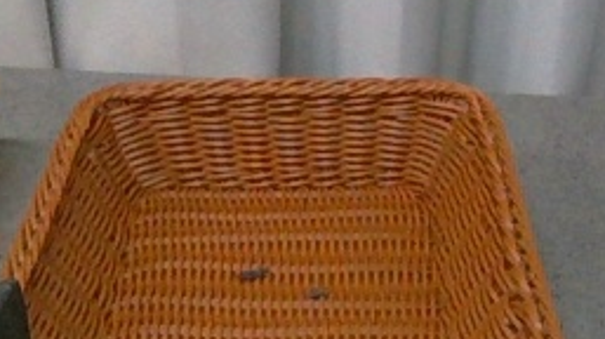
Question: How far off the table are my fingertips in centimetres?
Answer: 27.7 centimeters.

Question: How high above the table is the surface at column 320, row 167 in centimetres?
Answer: 2.3 centimeters.

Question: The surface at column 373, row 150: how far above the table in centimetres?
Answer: 3.4 centimeters.

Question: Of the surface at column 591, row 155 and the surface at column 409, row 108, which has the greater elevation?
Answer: The surface at column 409, row 108.

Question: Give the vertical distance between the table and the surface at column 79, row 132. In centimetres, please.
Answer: 6.6 centimeters.

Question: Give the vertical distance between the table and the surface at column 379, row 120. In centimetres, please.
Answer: 5.1 centimeters.

